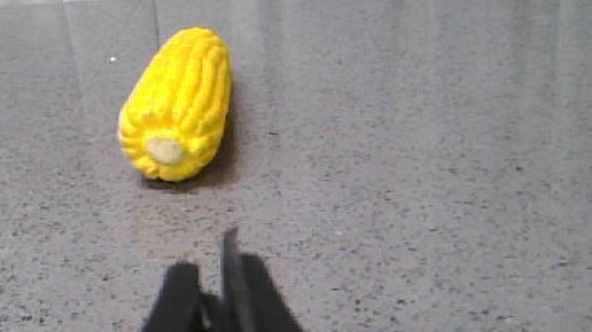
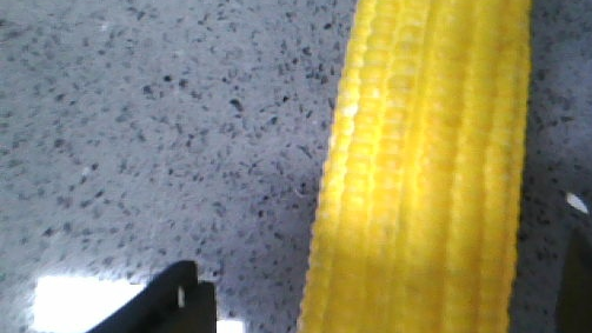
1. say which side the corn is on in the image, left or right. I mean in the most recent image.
right
